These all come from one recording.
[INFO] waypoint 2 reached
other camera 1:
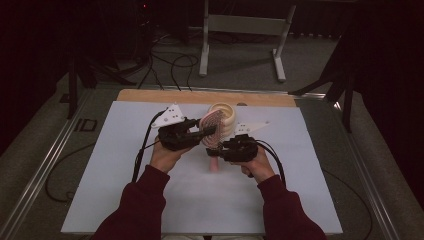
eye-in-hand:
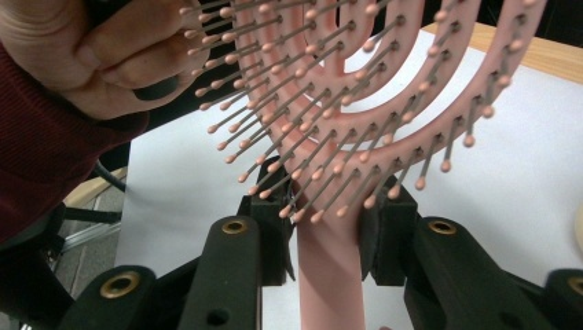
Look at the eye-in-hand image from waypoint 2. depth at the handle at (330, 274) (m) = 0.097
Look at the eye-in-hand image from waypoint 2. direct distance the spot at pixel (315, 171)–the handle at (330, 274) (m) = 0.037
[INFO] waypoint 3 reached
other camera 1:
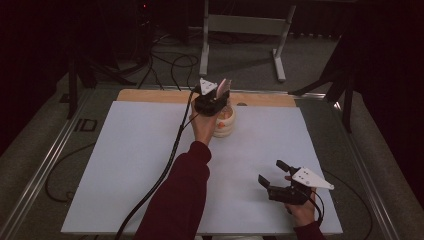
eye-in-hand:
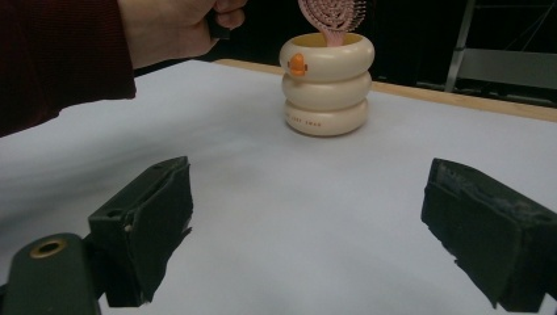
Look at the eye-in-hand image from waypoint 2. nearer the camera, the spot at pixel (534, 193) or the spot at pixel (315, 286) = spot at pixel (315, 286)
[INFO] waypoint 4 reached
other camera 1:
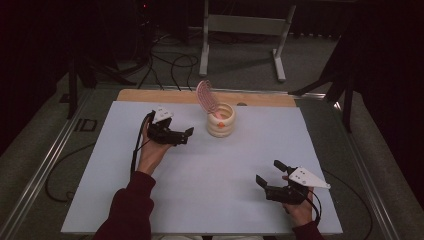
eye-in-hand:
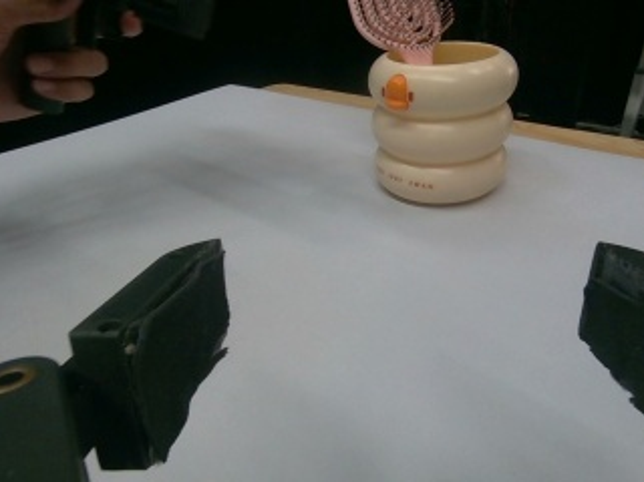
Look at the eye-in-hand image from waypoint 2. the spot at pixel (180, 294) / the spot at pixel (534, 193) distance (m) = 0.267
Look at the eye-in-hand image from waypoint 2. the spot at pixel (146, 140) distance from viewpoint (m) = 0.468
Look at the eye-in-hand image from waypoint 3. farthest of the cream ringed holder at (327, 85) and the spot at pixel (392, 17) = spot at pixel (392, 17)
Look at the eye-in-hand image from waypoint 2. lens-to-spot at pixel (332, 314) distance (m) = 0.099
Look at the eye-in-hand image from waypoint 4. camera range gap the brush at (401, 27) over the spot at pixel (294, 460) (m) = 0.128
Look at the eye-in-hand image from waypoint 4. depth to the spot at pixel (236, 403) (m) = 0.199
